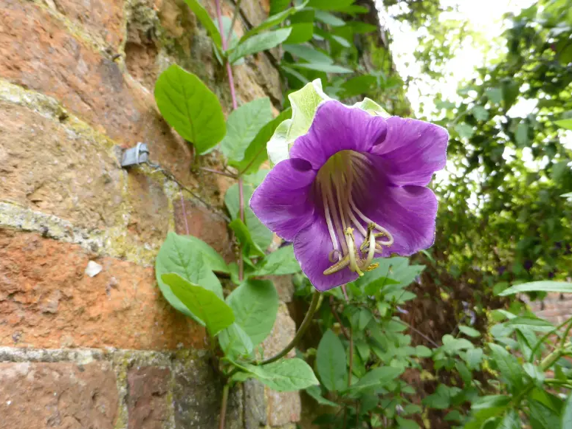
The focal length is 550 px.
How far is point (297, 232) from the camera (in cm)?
17.0
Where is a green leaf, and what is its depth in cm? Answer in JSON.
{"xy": [190, 108], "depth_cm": 21.8}
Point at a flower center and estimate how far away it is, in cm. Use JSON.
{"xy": [349, 214], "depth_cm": 17.8}
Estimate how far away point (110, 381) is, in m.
0.176
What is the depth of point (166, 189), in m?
0.220
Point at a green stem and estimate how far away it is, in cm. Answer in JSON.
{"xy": [298, 332], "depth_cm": 18.8}
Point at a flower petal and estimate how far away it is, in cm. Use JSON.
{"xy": [339, 133], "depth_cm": 15.5}
